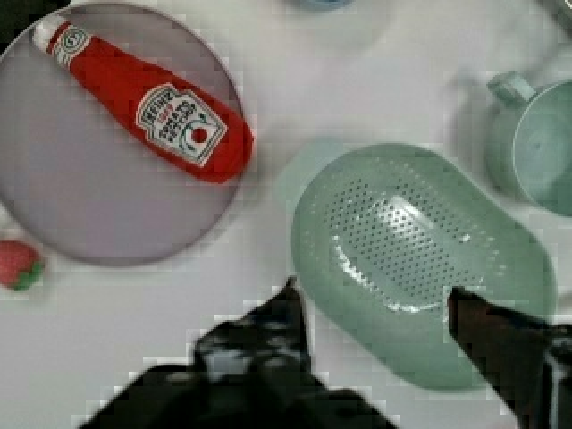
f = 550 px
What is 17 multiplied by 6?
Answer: 17 multiplied by 6 is 102.
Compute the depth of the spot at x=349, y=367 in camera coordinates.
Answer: The depth is 54.6 centimetres.
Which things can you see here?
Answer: I can see a ketchup bottle, a grey plate, a strawberry, a green strainer, a green cup and a black gripper.
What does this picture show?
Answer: A black gripper is held over a white surface with a green strainer, a toy ketchup bottle on a round grey plate, and a few other items.
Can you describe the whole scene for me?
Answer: The camera looks down on a white surface, with dark gripper fingers at the bottom of the view. A pale green strainer with small holes sits near the middle, and a red Heinz ketchup bottle that looks like a soft toy lies on a round grey plate at the upper left. A green cup is at the right edge and a strawberry is at the left edge.
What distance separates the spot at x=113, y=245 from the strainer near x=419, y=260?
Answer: About 29.6 centimetres, straight-line.
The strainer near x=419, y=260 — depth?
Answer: The camera is 52.8 centimetres from the strainer near x=419, y=260.
